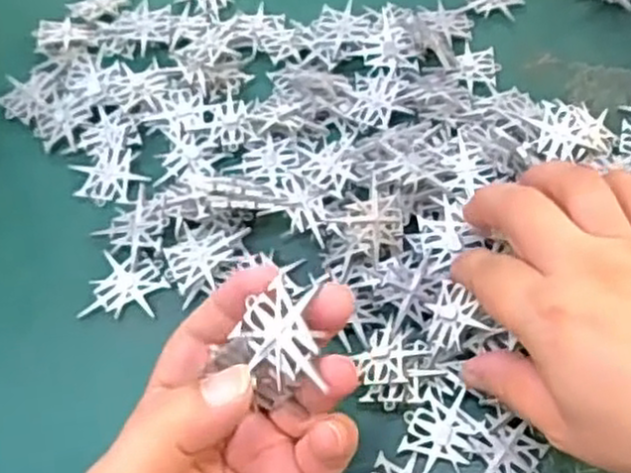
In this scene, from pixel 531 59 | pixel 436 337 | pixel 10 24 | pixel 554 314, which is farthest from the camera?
pixel 10 24

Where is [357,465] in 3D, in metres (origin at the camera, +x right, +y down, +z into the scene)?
(0.018, 0.094, 0.302)

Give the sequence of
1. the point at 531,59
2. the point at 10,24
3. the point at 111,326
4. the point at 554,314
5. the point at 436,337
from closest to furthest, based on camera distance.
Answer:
1. the point at 554,314
2. the point at 436,337
3. the point at 111,326
4. the point at 531,59
5. the point at 10,24

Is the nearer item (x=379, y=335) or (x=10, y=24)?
(x=379, y=335)

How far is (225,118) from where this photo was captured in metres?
0.39

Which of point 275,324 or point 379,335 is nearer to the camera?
point 275,324

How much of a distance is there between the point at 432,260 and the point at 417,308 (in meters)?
0.02

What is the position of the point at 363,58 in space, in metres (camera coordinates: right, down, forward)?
(0.026, -0.096, 0.395)

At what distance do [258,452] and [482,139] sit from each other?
18.2 cm

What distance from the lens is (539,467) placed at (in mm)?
289

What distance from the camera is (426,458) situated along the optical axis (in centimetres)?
29.7

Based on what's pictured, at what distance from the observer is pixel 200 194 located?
1.191ft

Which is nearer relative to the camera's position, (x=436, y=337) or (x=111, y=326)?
(x=436, y=337)

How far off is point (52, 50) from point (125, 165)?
0.307ft

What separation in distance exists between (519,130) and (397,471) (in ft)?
0.56

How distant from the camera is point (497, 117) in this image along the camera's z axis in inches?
14.06

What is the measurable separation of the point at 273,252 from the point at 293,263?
0.035ft

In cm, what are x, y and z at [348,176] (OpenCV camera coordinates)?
(1.7, -2.9, 35.6)

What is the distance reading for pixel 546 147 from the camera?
33.8cm

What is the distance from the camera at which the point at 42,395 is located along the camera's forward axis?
0.35m

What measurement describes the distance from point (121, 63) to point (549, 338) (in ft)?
0.94

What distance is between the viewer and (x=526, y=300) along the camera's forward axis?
0.25m

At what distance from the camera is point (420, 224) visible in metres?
0.33
